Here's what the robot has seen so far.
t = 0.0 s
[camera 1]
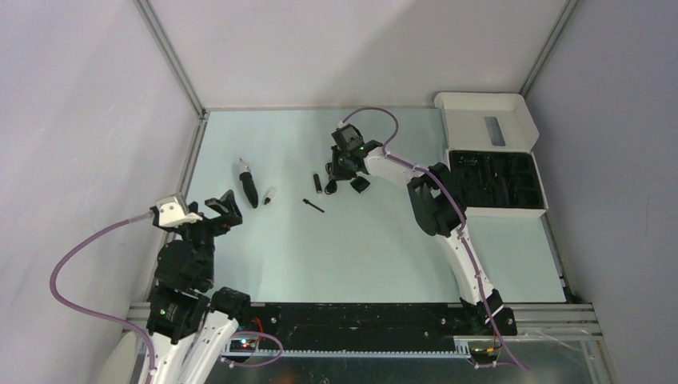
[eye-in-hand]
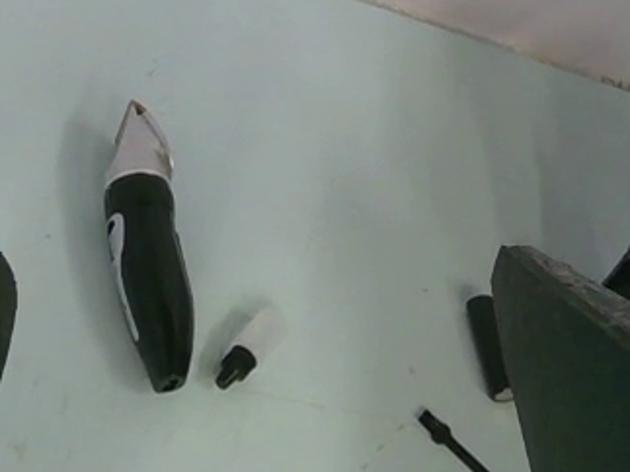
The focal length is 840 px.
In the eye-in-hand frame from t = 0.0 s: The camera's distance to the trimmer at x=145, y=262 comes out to 455 millimetres.
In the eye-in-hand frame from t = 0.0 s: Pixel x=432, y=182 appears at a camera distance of 619 millimetres.
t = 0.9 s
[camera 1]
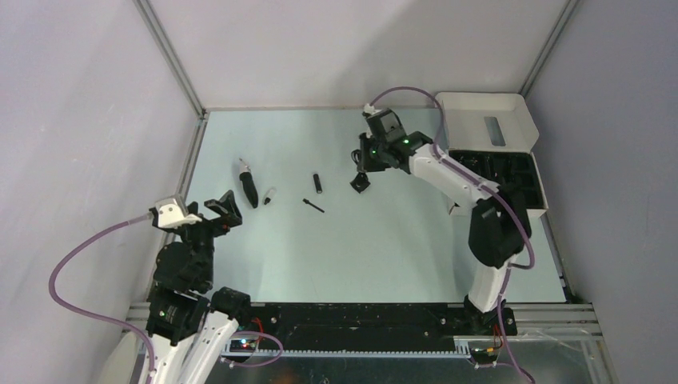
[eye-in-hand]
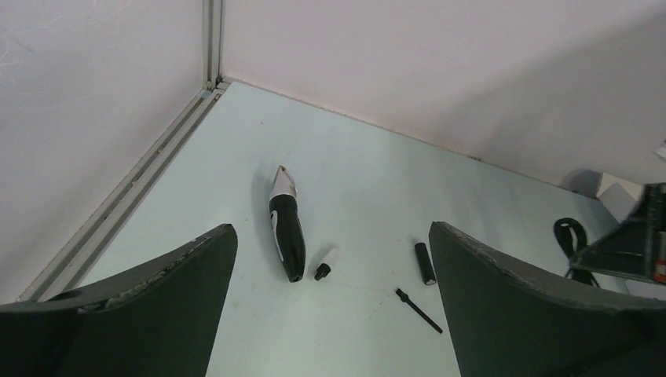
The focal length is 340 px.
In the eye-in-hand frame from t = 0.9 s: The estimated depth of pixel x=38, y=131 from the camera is 348 millimetres.
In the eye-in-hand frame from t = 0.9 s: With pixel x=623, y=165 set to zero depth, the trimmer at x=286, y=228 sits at -291 millimetres.
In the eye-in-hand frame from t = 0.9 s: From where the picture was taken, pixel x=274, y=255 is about 466 millimetres away.
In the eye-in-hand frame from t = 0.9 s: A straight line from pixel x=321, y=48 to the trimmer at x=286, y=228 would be 393 millimetres long.
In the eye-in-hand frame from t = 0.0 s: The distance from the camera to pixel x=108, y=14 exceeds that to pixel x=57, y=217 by 122 millimetres.
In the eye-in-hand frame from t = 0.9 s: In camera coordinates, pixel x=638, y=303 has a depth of 52 millimetres.
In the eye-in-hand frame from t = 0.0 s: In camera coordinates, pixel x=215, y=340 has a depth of 480 millimetres.
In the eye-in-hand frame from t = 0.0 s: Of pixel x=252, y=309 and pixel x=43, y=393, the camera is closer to pixel x=43, y=393.
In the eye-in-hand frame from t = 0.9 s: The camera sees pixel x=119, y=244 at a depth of 416 millimetres.
